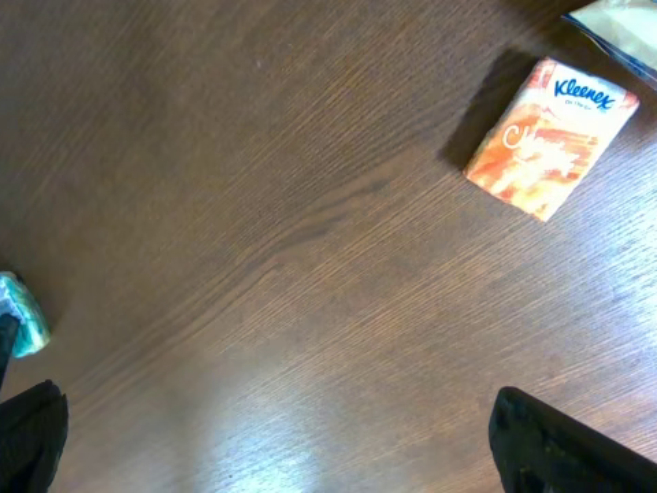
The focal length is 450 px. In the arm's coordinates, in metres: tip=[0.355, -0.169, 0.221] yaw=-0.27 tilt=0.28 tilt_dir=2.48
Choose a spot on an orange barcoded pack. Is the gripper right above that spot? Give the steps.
Orange barcoded pack: pixel (571, 110)
Where the gripper would land: (365, 194)
Error right in the picture ≈ 0.106 m
Error up in the picture ≈ 0.057 m
Picture right, in the arm's axes = (cos(yaw), sin(yaw)) = (cos(-0.27), sin(-0.27)) = (0.964, -0.267)
Picture up, in the arm's axes = (-sin(yaw), cos(yaw)) = (0.267, 0.964)
Move = error right · picture right + error up · picture up = 0.106 · (0.964, -0.267) + 0.057 · (0.267, 0.964) = (0.117, 0.027) m
Goal = tip + move = (0.355, -0.169) + (0.117, 0.027) = (0.472, -0.142) m
Distance to move = √(0.117² + 0.027²) = 0.120 m
Lined up (within 0.02 m)? 0.120 ≥ 0.02, so no
